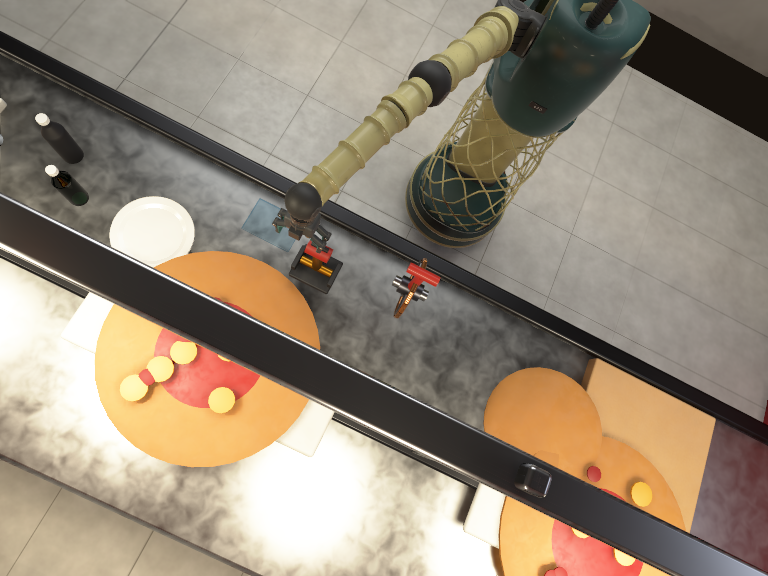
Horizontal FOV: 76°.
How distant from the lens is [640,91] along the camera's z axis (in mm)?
3362

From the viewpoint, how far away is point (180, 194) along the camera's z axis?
166.5 cm

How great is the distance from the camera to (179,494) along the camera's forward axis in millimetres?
1446

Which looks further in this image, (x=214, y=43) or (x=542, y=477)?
(x=214, y=43)

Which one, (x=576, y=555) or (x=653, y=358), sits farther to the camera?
(x=653, y=358)

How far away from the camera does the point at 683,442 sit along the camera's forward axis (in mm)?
1715

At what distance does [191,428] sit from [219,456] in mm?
116

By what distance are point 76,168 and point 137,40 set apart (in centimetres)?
158.9

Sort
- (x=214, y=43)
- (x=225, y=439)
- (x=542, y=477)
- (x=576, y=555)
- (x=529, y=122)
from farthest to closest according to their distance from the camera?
(x=214, y=43)
(x=529, y=122)
(x=576, y=555)
(x=225, y=439)
(x=542, y=477)

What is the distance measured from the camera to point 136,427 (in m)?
1.399

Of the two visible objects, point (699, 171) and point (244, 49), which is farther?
point (699, 171)

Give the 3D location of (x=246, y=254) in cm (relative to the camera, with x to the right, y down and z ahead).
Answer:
(-46.7, -11.4, 165.6)

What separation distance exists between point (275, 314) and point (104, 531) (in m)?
1.494

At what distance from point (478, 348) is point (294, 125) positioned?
1.816 meters

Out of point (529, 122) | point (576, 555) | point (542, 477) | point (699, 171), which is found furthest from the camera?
point (699, 171)

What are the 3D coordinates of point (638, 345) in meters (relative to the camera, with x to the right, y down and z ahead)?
(1.506, 0.340, 2.883)

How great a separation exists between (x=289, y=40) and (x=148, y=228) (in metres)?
1.898

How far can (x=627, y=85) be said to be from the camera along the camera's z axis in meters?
3.354

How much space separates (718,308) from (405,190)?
2.095 m

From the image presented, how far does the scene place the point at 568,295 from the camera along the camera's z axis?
2881mm

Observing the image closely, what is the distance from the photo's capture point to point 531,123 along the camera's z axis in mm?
1763

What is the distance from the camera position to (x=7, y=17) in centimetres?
267.9

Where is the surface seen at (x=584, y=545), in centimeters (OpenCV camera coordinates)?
(63.2, 81.2, 153.6)
